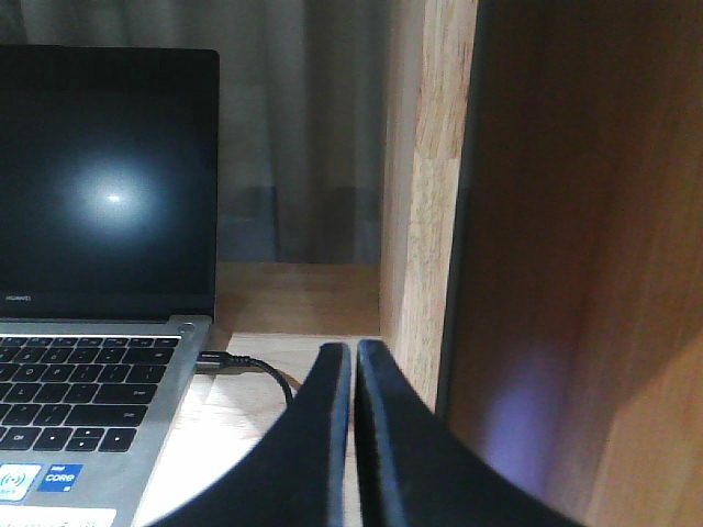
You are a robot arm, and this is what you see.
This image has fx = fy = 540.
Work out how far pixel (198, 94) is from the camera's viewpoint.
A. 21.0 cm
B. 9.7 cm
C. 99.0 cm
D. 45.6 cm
D. 45.6 cm
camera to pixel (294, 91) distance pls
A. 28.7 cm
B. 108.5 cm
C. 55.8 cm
C. 55.8 cm
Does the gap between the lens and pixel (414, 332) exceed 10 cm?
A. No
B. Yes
B. Yes
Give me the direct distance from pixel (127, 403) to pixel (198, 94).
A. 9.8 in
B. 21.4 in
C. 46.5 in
A. 9.8 in
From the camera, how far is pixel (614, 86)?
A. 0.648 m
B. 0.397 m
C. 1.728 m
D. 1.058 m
B. 0.397 m
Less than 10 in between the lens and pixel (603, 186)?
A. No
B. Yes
A. No
